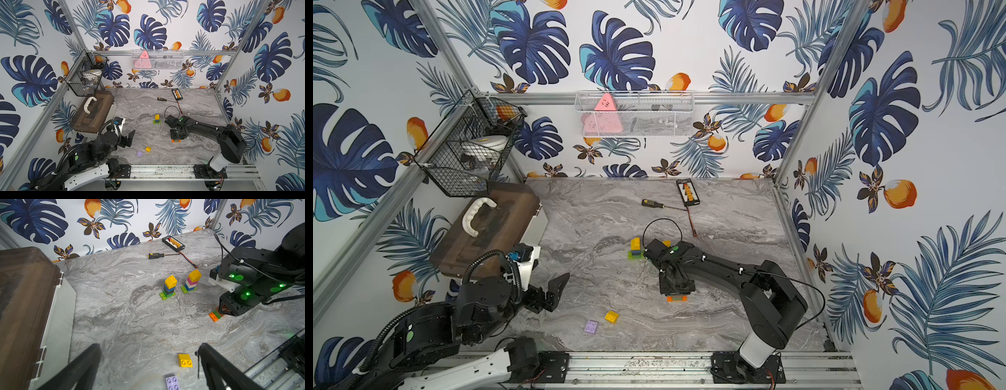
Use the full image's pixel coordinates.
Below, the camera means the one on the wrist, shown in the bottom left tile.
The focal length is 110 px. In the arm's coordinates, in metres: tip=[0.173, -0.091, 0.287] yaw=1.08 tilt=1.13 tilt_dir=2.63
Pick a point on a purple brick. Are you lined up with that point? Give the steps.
Purple brick: at (172, 382)
Where the gripper would land if lowered straight down: (146, 369)
Gap right in the picture ≈ 0.070 m
Gap up in the picture ≈ -0.027 m
Picture right, in the arm's axes = (cos(yaw), sin(yaw)) = (cos(1.08), sin(1.08)) = (0.471, 0.882)
Picture up, in the arm's axes = (-sin(yaw), cos(yaw)) = (-0.882, 0.471)
Move = gap right · picture right + gap up · picture up = 0.070 · (0.471, 0.882) + (-0.027) · (-0.882, 0.471) = (0.057, 0.049) m
New position = tip + move = (0.173, -0.091) + (0.057, 0.049) = (0.230, -0.042) m
Length of the move = √(0.057² + 0.049²) = 0.075 m
Lined up (within 0.02 m)? 0.075 ≥ 0.02, so no
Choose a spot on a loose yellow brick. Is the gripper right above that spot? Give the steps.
Loose yellow brick: at (185, 360)
Where the gripper would land if lowered straight down: (146, 369)
Gap right in the picture ≈ 0.110 m
Gap up in the picture ≈ 0.019 m
Picture right, in the arm's axes = (cos(yaw), sin(yaw)) = (cos(1.08), sin(1.08)) = (0.471, 0.882)
Picture up, in the arm's axes = (-sin(yaw), cos(yaw)) = (-0.882, 0.471)
Move = gap right · picture right + gap up · picture up = 0.110 · (0.471, 0.882) + 0.019 · (-0.882, 0.471) = (0.035, 0.106) m
New position = tip + move = (0.173, -0.091) + (0.035, 0.106) = (0.208, 0.015) m
Length of the move = √(0.035² + 0.106²) = 0.112 m
Lined up (within 0.02 m)? 0.112 ≥ 0.02, so no
